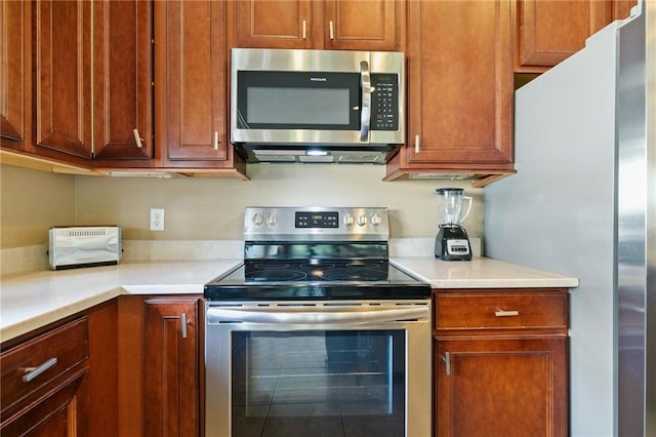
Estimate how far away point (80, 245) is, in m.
1.511
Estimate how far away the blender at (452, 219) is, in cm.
174.1
